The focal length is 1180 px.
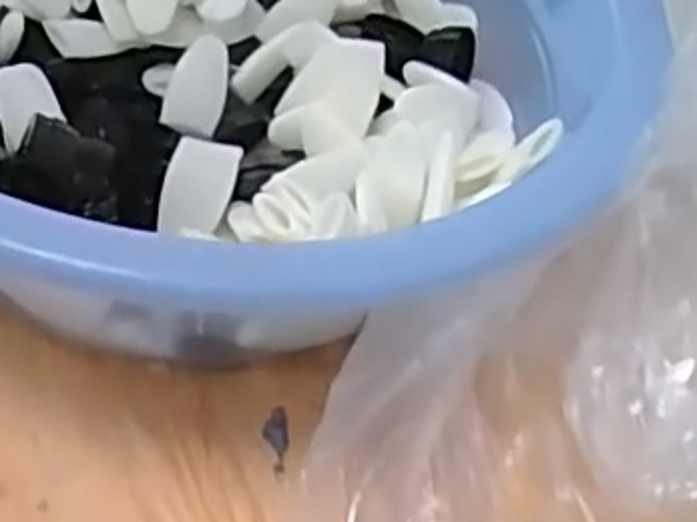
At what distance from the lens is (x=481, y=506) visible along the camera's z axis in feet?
1.315

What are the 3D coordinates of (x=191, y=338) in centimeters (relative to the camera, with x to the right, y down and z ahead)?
(-5.3, 2.6, 39.7)

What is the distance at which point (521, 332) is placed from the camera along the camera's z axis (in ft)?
1.405

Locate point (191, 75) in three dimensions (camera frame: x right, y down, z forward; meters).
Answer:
(-0.069, -0.082, 0.517)

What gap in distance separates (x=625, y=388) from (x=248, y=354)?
0.136 metres

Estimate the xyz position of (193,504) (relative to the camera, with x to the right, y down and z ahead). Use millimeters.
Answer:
(-54, 86, 409)

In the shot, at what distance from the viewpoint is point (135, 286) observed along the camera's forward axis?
0.334 metres

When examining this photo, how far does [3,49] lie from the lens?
1.699 ft

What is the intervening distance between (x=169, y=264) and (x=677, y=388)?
19.0cm

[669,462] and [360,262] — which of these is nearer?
[360,262]

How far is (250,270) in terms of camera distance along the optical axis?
0.333m

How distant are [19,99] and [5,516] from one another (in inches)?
7.24

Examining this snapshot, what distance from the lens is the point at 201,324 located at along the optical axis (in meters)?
0.386

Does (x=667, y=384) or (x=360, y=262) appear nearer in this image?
(x=360, y=262)

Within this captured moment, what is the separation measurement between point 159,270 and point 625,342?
175mm

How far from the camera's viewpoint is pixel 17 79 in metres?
0.484

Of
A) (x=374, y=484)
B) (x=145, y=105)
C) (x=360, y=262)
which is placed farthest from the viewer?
(x=145, y=105)

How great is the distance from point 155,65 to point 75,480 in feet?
0.692

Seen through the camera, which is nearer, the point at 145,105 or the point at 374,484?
the point at 374,484

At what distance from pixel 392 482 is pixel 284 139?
6.80 inches

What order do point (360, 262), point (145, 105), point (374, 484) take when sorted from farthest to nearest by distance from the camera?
point (145, 105)
point (374, 484)
point (360, 262)

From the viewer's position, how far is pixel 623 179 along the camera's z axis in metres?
0.388

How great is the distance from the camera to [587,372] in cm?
40.8
